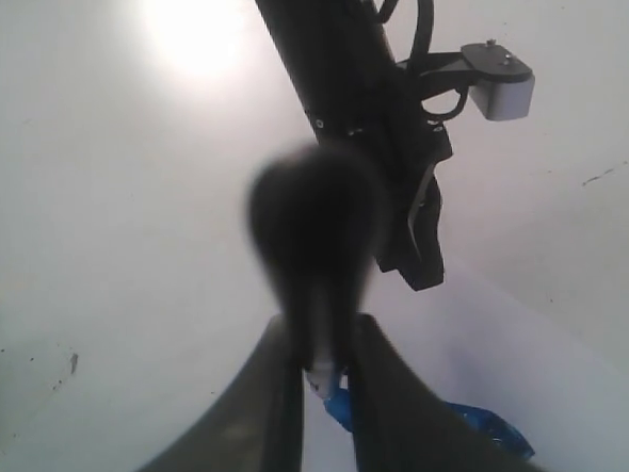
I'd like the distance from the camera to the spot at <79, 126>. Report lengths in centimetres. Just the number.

57.3

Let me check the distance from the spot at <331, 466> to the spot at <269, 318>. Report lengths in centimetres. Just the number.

11.3

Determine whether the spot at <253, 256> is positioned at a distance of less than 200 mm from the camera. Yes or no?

no

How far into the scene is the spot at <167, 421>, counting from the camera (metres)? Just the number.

0.364

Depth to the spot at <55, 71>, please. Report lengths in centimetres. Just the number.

64.6

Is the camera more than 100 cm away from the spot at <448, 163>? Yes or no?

no

